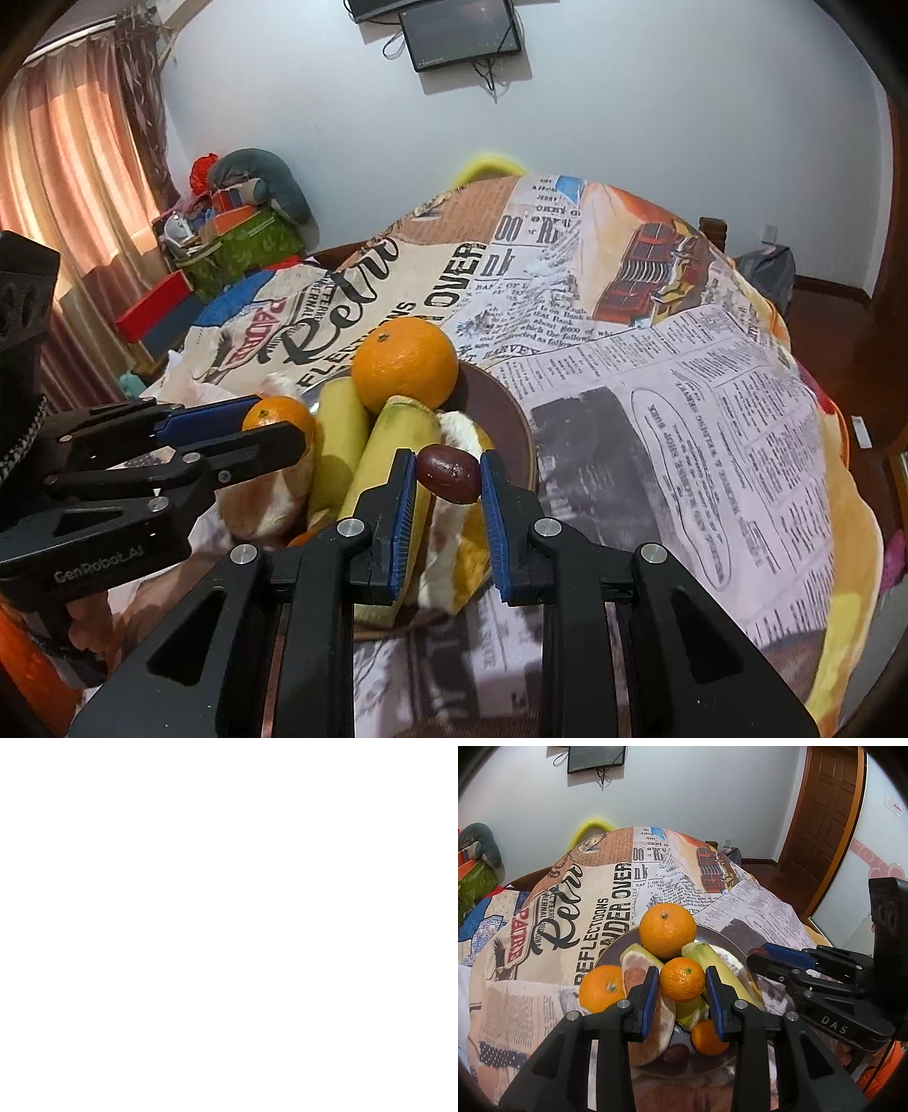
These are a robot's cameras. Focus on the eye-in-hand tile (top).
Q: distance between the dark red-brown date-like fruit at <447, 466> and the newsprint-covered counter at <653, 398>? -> Roughly 6.0 inches.
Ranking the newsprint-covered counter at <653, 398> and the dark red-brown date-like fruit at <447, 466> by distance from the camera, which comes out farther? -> The newsprint-covered counter, by depth.
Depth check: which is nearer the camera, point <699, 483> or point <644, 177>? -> The nearer one is point <699, 483>.
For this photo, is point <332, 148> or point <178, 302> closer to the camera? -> That would be point <178, 302>.
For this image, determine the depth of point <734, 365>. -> Approximately 7.7 inches.
